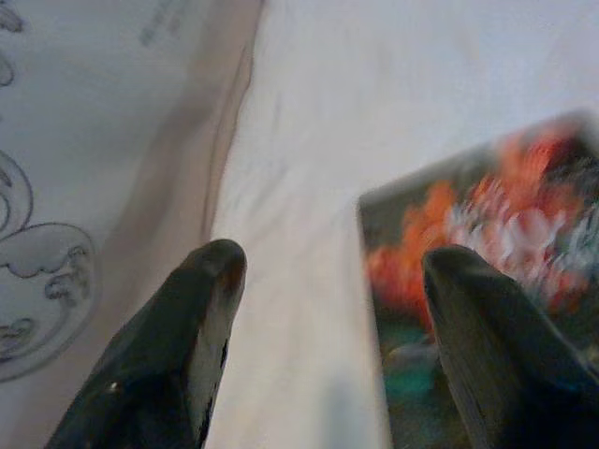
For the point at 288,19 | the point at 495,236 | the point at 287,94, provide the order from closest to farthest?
the point at 495,236 → the point at 287,94 → the point at 288,19

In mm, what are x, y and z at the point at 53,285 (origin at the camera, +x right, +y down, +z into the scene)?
(-167, 40, 253)

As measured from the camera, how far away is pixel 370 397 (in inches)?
7.55

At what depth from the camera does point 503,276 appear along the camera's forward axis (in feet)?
0.26

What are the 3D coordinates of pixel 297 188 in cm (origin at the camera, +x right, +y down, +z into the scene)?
(-0.5, -3.2, 32.8)

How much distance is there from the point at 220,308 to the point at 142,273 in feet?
0.87

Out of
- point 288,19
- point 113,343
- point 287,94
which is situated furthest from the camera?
point 288,19

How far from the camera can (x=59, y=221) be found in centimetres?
27.0

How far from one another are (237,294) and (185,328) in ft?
0.12

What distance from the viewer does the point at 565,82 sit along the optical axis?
0.870 feet

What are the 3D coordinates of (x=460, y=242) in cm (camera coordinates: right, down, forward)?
(8.8, 1.0, 21.4)

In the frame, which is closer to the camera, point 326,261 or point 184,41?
point 326,261

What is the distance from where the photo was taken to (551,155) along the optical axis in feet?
0.72

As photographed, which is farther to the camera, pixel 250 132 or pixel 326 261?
pixel 250 132

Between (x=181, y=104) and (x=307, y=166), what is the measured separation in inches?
7.72

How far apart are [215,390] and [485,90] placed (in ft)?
1.01

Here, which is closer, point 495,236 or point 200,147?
point 495,236

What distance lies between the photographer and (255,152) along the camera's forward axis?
39.4 cm

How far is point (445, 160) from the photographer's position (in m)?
0.27

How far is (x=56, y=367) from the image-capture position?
24.0 centimetres

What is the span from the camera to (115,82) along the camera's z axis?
0.36m

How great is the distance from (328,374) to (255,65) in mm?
450

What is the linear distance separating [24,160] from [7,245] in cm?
6.5
